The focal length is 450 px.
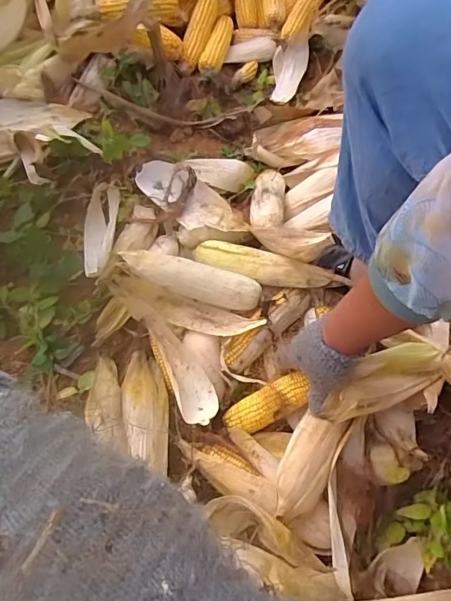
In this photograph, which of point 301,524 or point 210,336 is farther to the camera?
point 210,336

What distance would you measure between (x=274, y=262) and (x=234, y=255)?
67 mm

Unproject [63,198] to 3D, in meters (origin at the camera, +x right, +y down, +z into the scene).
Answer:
(-0.288, -0.181, 0.804)

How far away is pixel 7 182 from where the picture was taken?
76.9 cm

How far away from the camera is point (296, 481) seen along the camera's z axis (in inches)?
22.52

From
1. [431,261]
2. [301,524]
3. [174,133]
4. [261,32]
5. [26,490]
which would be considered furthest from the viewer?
[261,32]

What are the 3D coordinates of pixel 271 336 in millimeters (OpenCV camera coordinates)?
(69, 55, 683)

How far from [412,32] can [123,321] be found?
0.522 m

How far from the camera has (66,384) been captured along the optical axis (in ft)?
2.179

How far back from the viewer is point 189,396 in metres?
0.673

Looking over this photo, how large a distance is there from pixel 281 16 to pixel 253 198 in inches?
22.13

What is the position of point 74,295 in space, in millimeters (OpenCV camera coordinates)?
(-239, -8, 718)

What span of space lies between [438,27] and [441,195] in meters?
0.133

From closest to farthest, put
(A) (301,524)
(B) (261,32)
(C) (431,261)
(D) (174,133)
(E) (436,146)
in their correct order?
(C) (431,261)
(E) (436,146)
(A) (301,524)
(D) (174,133)
(B) (261,32)

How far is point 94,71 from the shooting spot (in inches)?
37.07

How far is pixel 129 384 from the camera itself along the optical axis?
2.138ft

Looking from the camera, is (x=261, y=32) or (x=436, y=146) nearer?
(x=436, y=146)

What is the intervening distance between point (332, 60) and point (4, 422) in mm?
1087

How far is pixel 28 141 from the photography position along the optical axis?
0.788 meters

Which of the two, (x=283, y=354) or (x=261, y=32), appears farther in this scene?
(x=261, y=32)

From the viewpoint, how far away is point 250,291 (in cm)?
69.4

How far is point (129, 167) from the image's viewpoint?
0.853 m

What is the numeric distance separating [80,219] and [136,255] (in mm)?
203
